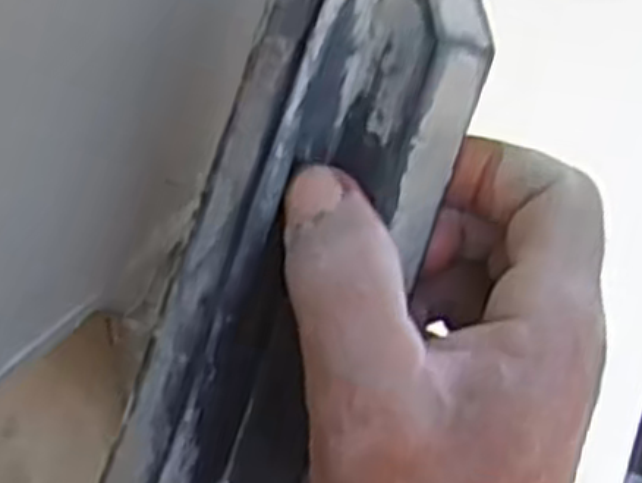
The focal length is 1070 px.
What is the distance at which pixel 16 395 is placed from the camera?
36.7cm

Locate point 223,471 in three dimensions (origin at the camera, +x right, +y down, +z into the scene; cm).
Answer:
(-2.6, 6.2, 29.1)

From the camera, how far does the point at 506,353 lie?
24.7 cm

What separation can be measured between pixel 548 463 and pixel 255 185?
3.73 inches

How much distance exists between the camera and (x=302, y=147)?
263 mm

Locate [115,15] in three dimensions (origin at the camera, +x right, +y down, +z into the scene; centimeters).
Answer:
(-4.8, -5.3, 25.6)

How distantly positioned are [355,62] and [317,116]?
0.016 m

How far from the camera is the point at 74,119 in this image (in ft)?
0.845

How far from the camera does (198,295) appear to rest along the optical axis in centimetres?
26.2

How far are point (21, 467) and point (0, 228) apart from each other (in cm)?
15.7

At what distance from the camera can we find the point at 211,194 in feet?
0.854

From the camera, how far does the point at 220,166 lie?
0.850 feet

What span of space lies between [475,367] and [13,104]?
0.390ft

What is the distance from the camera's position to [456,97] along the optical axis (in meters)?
0.264

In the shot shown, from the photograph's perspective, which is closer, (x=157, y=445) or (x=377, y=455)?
(x=377, y=455)

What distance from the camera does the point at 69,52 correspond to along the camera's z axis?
0.815 feet

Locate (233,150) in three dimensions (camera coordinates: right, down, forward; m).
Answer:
(-0.021, -0.022, 0.257)

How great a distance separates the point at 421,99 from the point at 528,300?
55 millimetres

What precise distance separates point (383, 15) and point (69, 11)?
0.072 meters
